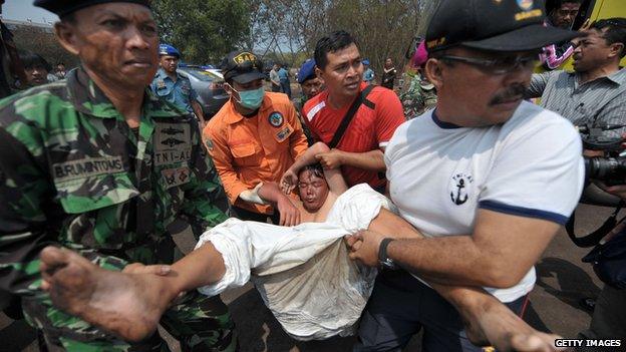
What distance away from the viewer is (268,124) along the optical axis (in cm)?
249

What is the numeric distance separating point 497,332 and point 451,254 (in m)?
0.25

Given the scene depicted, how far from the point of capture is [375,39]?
1648cm

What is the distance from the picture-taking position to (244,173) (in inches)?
101

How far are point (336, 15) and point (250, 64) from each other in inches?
667

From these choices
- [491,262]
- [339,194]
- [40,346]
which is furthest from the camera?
[339,194]

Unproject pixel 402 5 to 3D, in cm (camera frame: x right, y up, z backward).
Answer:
(430, 817, -1551)

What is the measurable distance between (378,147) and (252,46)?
2657cm

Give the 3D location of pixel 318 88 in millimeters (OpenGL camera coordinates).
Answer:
(67, 1058, -3922)

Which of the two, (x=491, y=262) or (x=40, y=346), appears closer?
(x=491, y=262)

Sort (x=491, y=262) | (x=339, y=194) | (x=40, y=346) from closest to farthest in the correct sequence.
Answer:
1. (x=491, y=262)
2. (x=40, y=346)
3. (x=339, y=194)

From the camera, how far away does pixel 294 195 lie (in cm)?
249

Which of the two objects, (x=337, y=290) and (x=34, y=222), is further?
(x=337, y=290)

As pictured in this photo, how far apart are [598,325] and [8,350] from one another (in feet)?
12.9

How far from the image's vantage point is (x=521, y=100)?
1048 mm

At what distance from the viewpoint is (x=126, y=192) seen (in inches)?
46.8

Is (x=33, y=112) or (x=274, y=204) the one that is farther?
(x=274, y=204)

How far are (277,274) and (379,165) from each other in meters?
0.99

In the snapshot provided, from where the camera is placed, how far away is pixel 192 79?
9.41 m

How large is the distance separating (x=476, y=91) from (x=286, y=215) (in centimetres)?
135

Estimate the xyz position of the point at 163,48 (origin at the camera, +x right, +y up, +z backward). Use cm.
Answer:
(-242, 206, -523)

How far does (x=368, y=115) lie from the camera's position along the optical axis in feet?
7.36

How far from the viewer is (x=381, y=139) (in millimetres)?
2230
